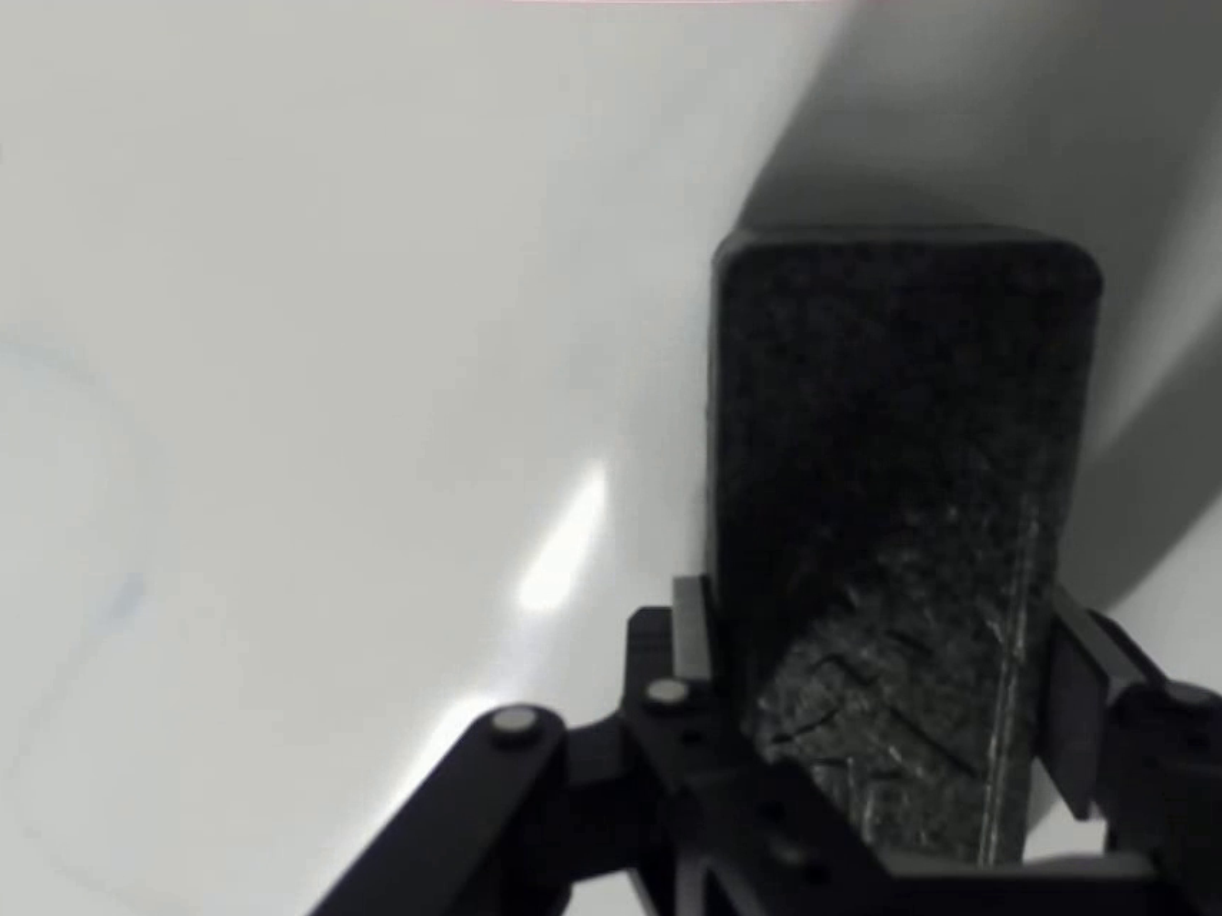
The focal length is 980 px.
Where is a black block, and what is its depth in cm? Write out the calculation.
Location: (897, 474)
Endpoints: (709, 512), (1057, 556)
Apparent size = √((1057 − 709)² + (556 − 512)²) = 351 px
Physical size ≈ 5.1 cm
Depth = focal length × physical size ÷ apparent size = 980 × 5.1 ÷ 351 = 14.2 cm
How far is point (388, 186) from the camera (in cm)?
15.8
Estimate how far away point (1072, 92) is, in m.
0.150
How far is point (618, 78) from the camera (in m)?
0.152
